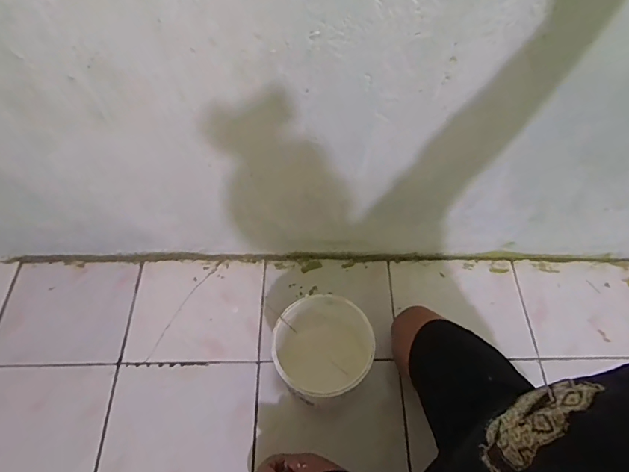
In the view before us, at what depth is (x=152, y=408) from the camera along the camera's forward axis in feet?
2.91

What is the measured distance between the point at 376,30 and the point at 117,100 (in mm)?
390

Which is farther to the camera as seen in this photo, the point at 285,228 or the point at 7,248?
the point at 7,248

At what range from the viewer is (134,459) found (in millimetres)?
842

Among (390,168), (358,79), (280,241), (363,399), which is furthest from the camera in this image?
(280,241)

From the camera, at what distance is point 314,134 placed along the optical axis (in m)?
0.68

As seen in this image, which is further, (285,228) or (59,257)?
(59,257)

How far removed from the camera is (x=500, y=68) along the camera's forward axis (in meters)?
0.57

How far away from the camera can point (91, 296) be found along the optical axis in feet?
3.33

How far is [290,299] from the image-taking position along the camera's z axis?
1.01 meters

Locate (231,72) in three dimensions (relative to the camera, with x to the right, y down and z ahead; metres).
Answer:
(-0.115, -0.227, 0.588)

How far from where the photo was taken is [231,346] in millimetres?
950

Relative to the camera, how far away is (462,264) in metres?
1.04

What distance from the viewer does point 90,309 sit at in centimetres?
99.4

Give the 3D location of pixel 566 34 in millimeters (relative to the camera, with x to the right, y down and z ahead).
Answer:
(307, -245, 517)

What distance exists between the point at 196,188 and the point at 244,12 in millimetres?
404

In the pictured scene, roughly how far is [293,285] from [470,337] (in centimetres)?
42.2

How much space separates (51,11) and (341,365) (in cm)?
75.4

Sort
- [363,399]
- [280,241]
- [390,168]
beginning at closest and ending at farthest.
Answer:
1. [390,168]
2. [363,399]
3. [280,241]

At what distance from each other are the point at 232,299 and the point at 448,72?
68.1 cm

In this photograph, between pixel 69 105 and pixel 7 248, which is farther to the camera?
pixel 7 248

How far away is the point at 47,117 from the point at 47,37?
173 millimetres

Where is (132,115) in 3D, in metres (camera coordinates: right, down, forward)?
(-0.286, -0.190, 0.667)
